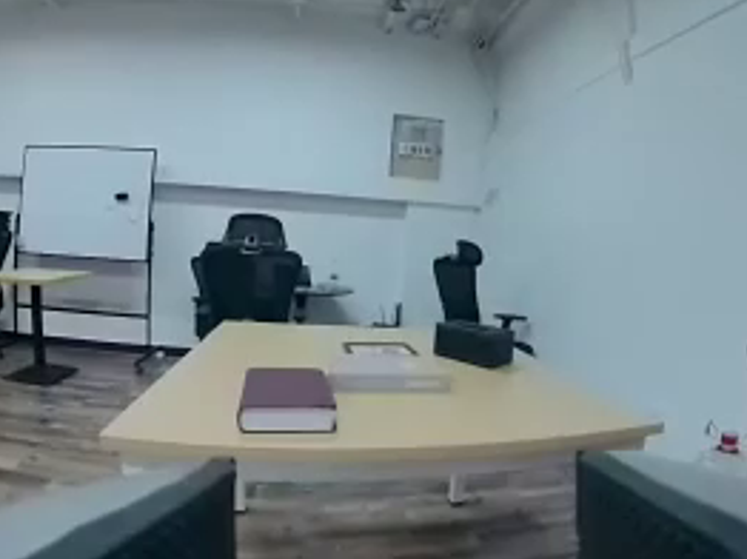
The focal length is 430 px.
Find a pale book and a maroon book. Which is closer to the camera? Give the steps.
Pale book: at (383, 369), depth ≈ 92.3 cm
Maroon book: at (286, 403), depth ≈ 65.8 cm
Depths: 65.8 < 92.3
Closer to the camera: maroon book
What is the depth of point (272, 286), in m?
2.148
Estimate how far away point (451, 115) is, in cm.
365.1
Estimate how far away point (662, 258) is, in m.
1.798
